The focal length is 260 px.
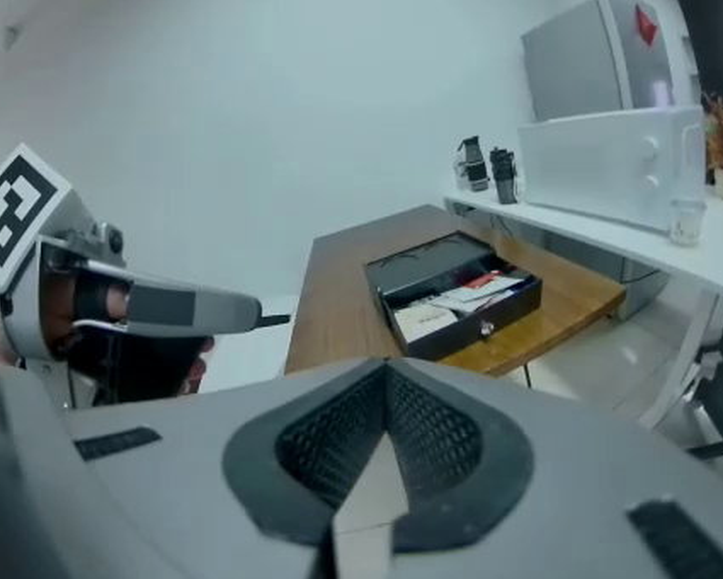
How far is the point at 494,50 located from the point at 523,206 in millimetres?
941

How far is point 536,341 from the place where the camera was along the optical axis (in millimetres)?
330

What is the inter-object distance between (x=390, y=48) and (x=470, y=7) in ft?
1.710

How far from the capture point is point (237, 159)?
1.013m

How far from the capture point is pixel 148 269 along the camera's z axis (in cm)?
119.2

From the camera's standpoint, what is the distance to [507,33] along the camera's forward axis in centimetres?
80.1

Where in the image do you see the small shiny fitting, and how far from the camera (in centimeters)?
[487,327], 35.9 centimeters

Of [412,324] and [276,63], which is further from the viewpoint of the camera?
[276,63]

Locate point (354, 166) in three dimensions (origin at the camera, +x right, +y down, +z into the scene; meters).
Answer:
(-0.037, -0.554, 1.081)

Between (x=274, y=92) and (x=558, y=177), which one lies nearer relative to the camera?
(x=558, y=177)

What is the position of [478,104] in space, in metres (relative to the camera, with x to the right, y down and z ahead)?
(0.576, -0.889, 0.982)

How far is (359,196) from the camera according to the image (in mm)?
1147

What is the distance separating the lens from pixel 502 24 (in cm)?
77.9

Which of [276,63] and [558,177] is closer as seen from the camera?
[558,177]

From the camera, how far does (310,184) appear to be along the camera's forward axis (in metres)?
1.099

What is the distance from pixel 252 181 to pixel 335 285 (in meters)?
0.729

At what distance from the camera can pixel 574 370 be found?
93.6cm

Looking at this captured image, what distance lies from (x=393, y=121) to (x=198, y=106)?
0.911 metres
